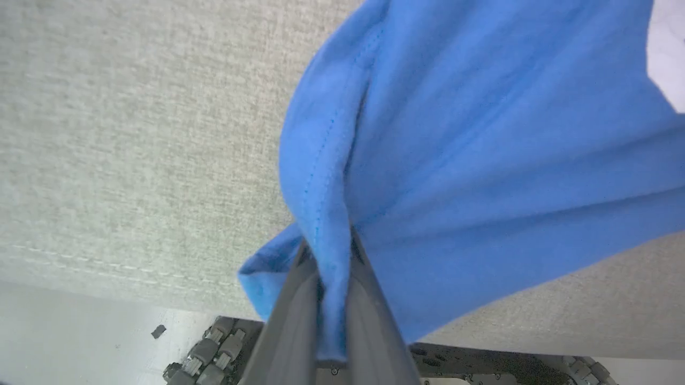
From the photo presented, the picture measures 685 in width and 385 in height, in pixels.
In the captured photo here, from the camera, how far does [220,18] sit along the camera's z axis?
9.1 centimetres

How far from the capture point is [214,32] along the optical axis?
0.091 meters

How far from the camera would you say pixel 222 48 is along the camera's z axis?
92 mm

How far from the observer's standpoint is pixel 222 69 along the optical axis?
0.093 meters
